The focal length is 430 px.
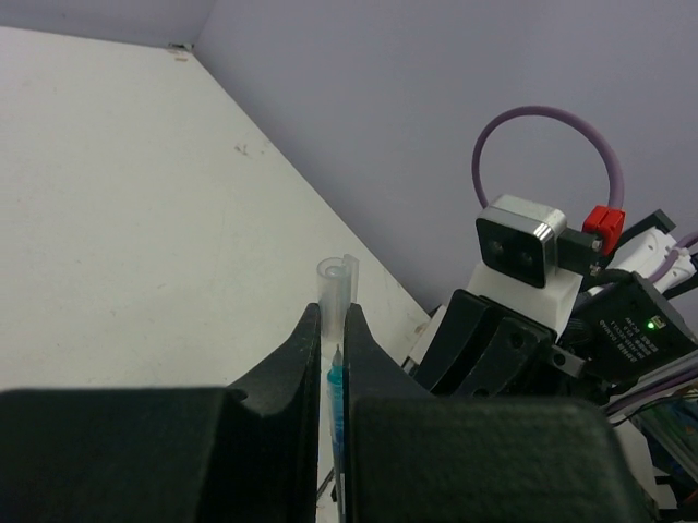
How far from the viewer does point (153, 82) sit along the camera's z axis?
688mm

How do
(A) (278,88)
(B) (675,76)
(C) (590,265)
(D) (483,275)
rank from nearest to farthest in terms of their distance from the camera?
(C) (590,265) → (D) (483,275) → (B) (675,76) → (A) (278,88)

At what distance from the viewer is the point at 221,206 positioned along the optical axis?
609 mm

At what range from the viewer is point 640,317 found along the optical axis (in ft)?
0.812

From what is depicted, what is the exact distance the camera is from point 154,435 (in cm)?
3.3

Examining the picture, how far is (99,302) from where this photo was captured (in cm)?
41.0

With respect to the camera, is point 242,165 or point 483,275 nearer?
point 483,275

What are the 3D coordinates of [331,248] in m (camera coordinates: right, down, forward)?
(-0.042, -0.027, 0.718)

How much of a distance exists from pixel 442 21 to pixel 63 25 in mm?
583

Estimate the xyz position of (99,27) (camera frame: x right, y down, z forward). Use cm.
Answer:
(-41.8, -38.8, 68.7)

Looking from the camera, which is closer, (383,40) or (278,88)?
(383,40)

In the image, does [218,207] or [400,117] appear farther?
[400,117]

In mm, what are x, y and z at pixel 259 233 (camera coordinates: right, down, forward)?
(-142, -46, 624)

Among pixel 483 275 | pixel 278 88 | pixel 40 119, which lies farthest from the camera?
pixel 278 88

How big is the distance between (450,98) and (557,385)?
588mm

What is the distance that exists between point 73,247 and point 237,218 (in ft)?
0.740

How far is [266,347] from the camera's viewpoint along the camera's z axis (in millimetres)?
505

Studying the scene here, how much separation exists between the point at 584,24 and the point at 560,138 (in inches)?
6.13

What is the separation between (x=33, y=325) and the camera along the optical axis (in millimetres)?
361

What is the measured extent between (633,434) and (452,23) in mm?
1012

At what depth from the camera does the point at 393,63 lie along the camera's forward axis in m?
0.720

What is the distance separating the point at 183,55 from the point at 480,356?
2.750 feet

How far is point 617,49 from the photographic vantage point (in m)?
0.582
